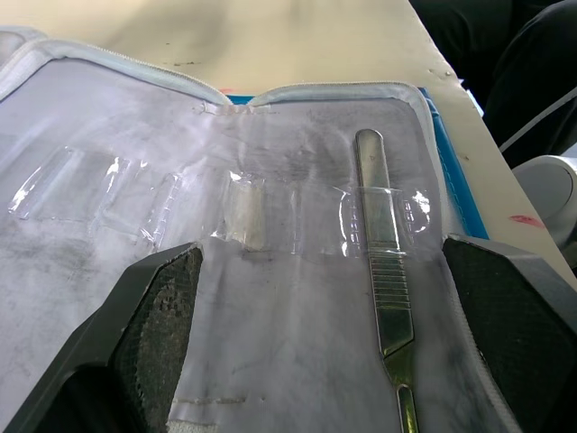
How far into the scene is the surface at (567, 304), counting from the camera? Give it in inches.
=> 2.4 inches
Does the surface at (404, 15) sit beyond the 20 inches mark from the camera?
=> No
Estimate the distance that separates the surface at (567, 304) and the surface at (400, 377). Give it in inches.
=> 1.5 inches
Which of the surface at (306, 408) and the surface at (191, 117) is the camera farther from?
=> The surface at (191, 117)
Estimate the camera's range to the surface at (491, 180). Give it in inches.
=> 5.0 inches
